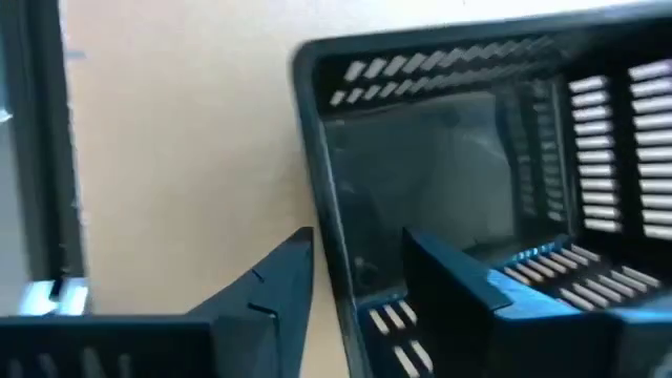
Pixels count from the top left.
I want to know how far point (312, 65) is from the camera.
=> It's 3.2 in away.
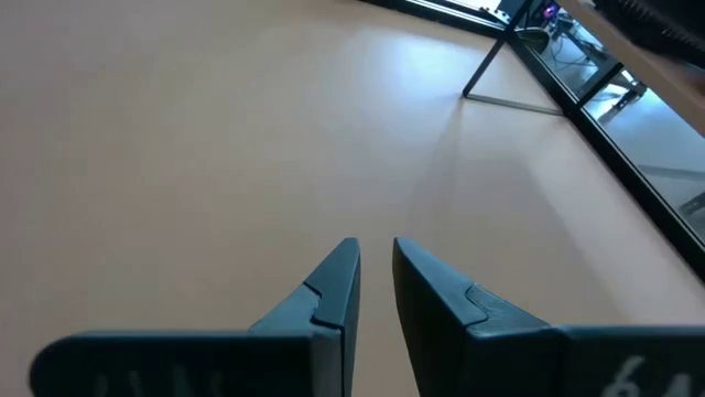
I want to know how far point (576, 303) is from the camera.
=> It's 11.5 in away.
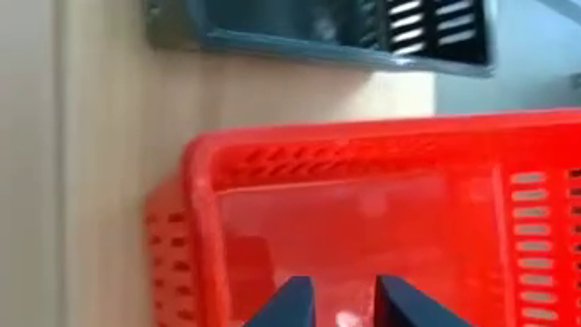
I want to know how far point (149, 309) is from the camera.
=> It's 7.5 in away.
